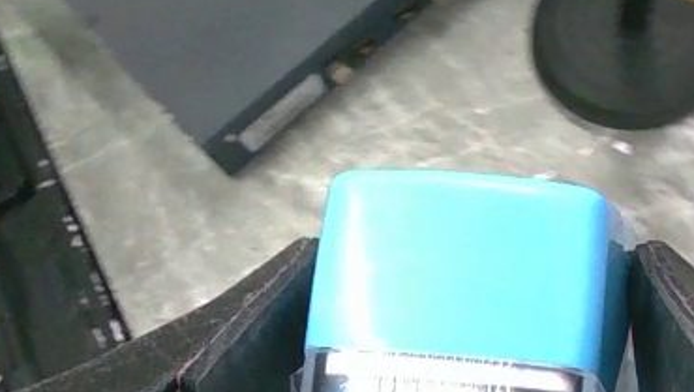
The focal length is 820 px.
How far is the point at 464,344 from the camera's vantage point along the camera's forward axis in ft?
0.35

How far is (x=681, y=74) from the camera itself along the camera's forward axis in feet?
1.28

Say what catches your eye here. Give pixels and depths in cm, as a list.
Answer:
- self-inking stamp [456,291]: 10.9 cm

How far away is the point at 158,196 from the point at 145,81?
0.204 ft

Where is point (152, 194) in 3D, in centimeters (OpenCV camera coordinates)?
(-9.8, -0.2, 45.3)

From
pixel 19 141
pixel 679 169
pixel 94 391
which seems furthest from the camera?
pixel 19 141

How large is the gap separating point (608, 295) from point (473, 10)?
0.36m

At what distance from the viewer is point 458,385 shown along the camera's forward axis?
107mm

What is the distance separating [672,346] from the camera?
0.10 m

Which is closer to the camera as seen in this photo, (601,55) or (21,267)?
(601,55)

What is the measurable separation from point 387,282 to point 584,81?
32.0cm

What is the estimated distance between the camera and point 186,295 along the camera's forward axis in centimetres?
42.8

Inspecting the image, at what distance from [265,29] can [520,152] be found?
143 mm

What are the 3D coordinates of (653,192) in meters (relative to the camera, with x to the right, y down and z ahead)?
(0.153, -0.001, 0.388)

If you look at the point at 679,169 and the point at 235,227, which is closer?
the point at 679,169

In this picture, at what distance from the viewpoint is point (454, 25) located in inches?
17.63

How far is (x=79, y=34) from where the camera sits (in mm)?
502

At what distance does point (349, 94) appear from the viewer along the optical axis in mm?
448
